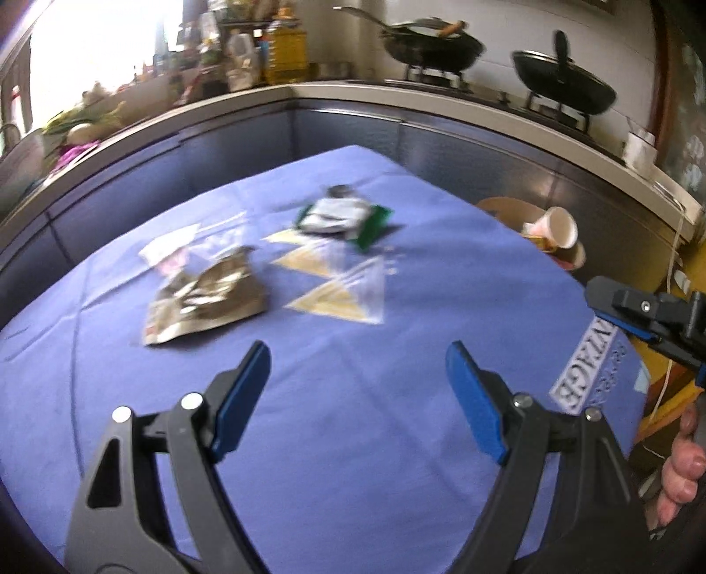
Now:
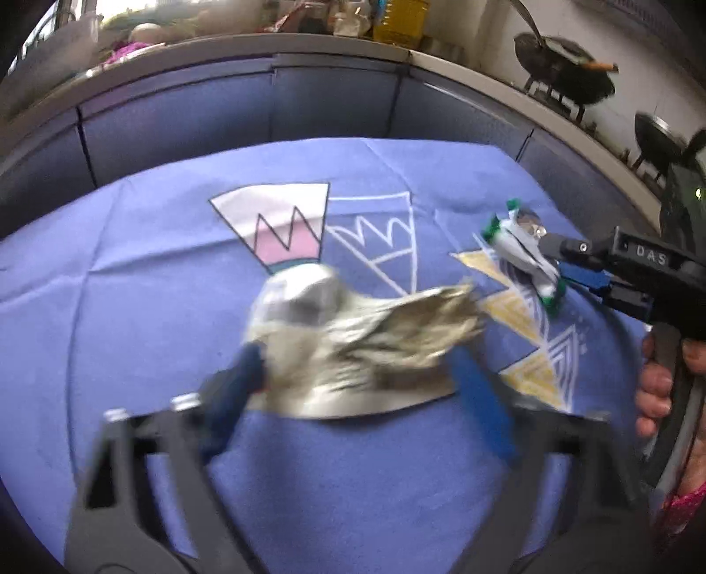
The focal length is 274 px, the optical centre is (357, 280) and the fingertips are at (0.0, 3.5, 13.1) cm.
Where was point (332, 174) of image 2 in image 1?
[203, 216]
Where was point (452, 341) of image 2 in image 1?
[233, 283]
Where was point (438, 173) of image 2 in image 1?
[278, 188]
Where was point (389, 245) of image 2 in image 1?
[223, 245]
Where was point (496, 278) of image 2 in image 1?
[292, 243]
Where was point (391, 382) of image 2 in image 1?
[206, 314]
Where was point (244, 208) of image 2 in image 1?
[153, 251]
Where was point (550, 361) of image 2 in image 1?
[344, 286]
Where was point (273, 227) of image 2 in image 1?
[167, 256]
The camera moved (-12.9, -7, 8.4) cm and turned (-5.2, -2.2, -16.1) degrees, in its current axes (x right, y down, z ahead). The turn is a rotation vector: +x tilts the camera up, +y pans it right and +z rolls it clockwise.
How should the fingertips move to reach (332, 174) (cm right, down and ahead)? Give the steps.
Same point in image 1: (203, 216)
Lens distortion: too large to triangulate
Depth ≈ 20.7 cm
Right of the camera ≈ -2.0 cm
Down from the camera ≈ -8.5 cm
Offset = (right, down, depth) - fingertips = (-2.0, -8.5, 20.7) - (0.0, 3.5, 13.1) = (-2.0, -12.0, 7.6) cm
Is that point where the fingertips would close? no
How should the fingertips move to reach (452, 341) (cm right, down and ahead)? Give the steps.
Same point in image 1: (233, 283)
Lens distortion: too large to triangulate
Depth ≈ 11.8 cm
Right of the camera ≈ 4.4 cm
Down from the camera ≈ 2.8 cm
Offset = (right, down, depth) - fingertips = (4.4, 2.8, 11.8) - (0.0, 3.5, 13.1) = (4.4, -0.7, -1.3) cm
Is that point where the fingertips would close? maybe
